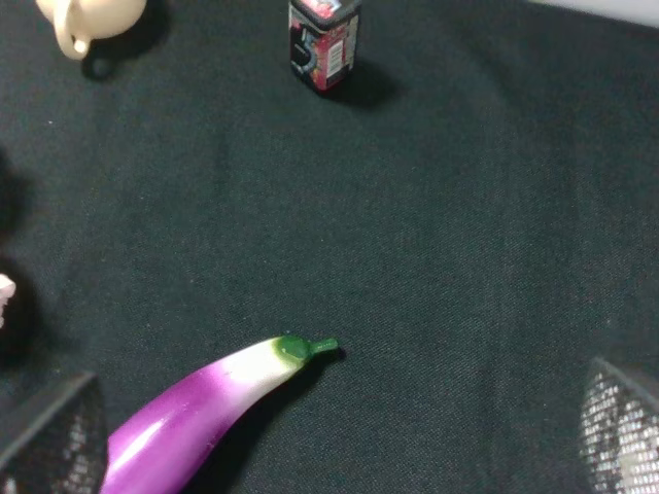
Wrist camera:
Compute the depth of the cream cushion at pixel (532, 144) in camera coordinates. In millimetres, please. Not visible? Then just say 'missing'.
missing
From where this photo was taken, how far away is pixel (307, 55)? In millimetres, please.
about 489 millimeters
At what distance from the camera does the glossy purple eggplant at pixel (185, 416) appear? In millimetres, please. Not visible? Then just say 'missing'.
about 355 millimeters
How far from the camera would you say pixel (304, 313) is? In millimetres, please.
about 429 millimeters
